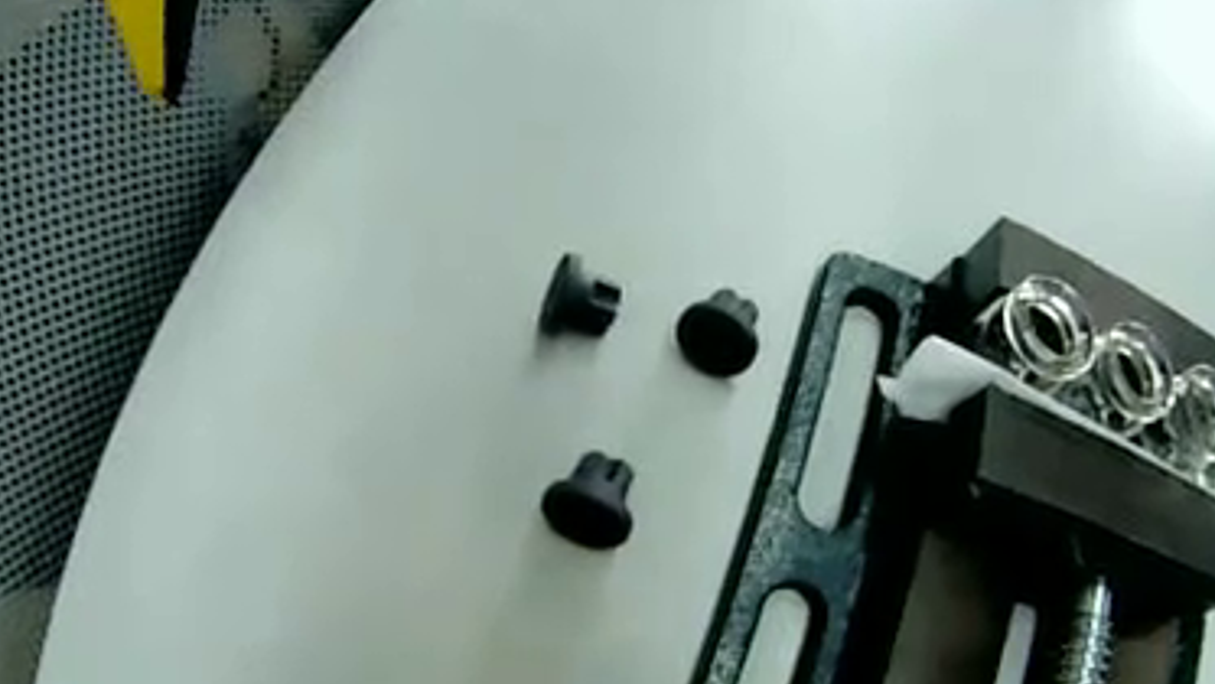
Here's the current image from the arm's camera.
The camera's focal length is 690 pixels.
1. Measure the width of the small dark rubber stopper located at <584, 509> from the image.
~0.017 m.
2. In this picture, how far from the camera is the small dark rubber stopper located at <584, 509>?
~0.135 m.
